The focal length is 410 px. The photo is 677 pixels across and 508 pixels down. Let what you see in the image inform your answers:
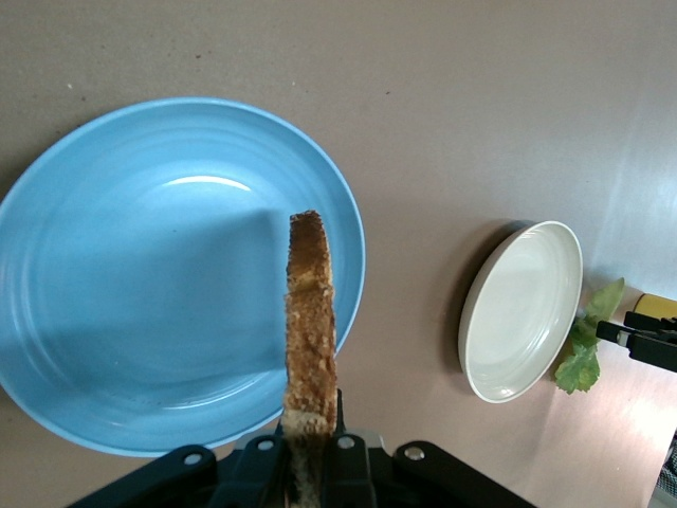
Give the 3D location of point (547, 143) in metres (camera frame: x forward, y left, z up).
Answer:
(0.410, -0.207, 0.116)

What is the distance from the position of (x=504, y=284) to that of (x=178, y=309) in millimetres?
321

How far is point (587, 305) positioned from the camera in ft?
1.796

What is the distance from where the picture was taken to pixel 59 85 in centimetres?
18.5

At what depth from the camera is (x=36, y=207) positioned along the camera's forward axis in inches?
6.98

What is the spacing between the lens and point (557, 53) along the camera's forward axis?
382 millimetres

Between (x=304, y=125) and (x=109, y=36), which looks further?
(x=304, y=125)

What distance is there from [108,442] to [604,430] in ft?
2.736

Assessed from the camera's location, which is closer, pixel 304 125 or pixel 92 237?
pixel 92 237

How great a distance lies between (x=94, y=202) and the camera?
195 millimetres

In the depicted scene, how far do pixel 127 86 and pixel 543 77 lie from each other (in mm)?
354

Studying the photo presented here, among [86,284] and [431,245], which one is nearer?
[86,284]

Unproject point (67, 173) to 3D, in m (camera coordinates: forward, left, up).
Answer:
(0.180, 0.122, 0.038)

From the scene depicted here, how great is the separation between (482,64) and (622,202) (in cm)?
34.7

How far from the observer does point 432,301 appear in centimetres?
37.1

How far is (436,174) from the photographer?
332 millimetres

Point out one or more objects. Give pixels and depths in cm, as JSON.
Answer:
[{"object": "bread", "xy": [310, 318], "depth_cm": 12.3}]

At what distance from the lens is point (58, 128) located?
18.8 centimetres
